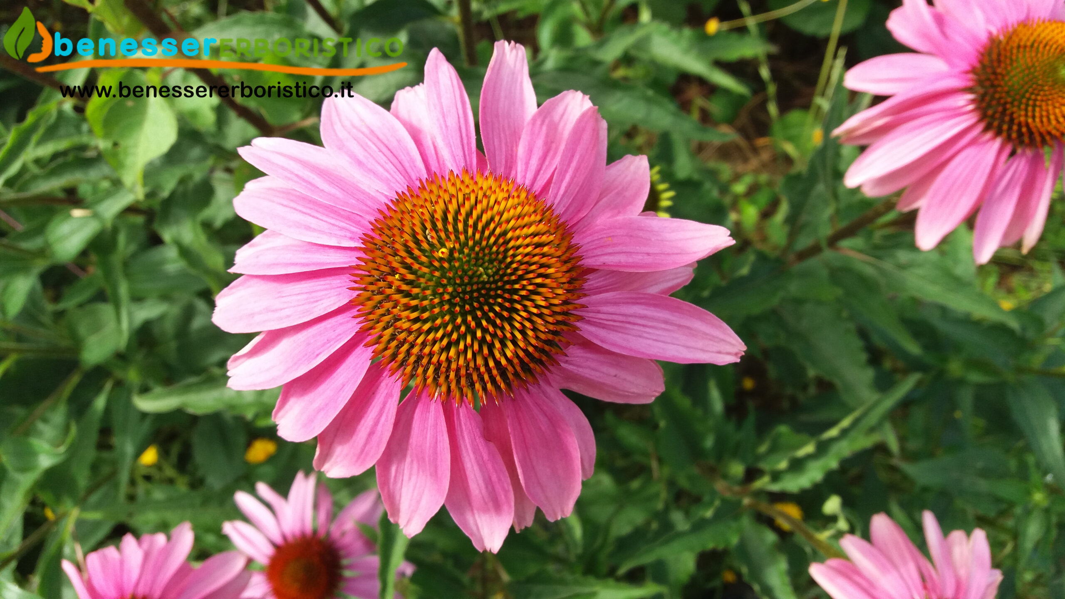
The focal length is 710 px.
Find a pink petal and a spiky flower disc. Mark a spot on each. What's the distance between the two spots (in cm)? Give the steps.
Pink petal: pixel (658, 328), depth ≈ 12.7 cm
Spiky flower disc: pixel (469, 285), depth ≈ 13.6 cm
Gap across the image ≈ 3.6 cm
Depth gap = 13.6 − 12.7 = 0.9 cm
Distance = √(gap across the image² + depth gap²) = √(3.6² + 0.9²) = 3.7 cm
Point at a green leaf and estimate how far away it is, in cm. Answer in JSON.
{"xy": [836, 442], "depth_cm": 19.5}
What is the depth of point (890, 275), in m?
0.210
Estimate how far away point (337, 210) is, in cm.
13.6
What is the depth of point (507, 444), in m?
0.140
